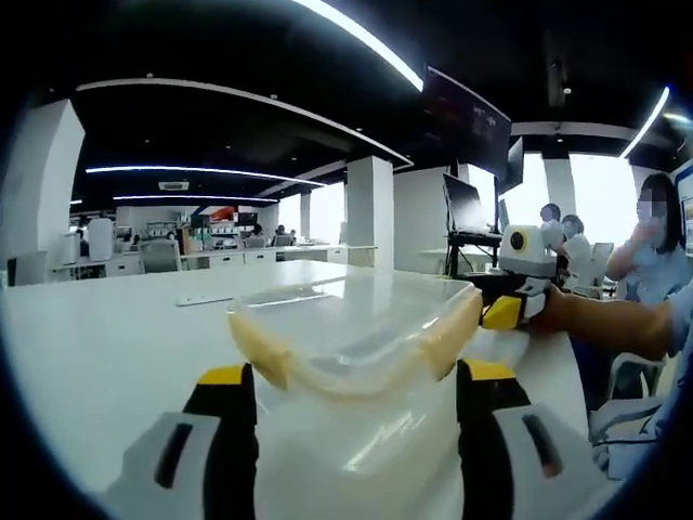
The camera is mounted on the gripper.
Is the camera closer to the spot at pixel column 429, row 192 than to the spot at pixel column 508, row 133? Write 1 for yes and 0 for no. 0
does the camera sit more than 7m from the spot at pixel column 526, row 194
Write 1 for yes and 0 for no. 0
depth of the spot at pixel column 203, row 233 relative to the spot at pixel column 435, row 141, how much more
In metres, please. 4.03m.
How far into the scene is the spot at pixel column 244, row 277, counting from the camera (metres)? 0.69m.
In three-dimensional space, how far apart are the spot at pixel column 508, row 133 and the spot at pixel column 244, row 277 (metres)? 1.38m.
